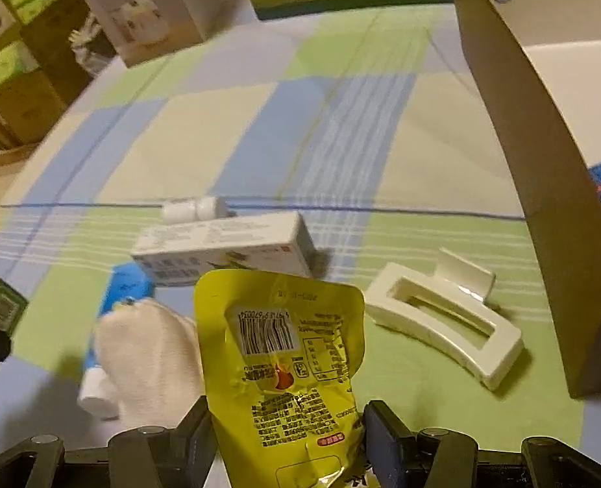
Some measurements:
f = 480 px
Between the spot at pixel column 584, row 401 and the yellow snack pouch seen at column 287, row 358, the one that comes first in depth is the yellow snack pouch seen at column 287, row 358.
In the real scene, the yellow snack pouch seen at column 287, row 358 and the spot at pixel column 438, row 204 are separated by 0.21 m, point to point.
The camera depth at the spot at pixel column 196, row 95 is 0.52 m.
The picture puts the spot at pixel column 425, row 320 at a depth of 0.23 m.
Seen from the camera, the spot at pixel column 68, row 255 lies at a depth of 0.42 m.
